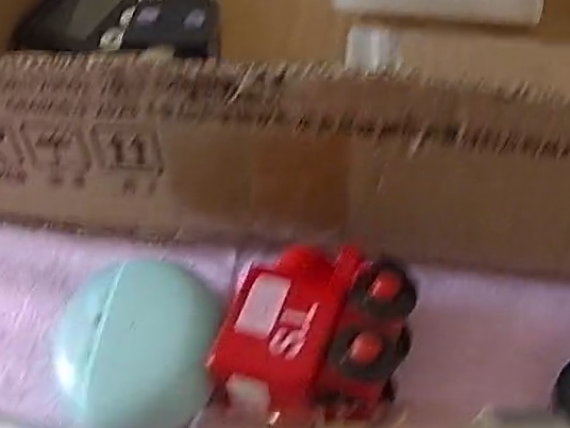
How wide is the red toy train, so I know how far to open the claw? Around 5.0 centimetres.
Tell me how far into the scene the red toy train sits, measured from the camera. Around 21.1 centimetres.
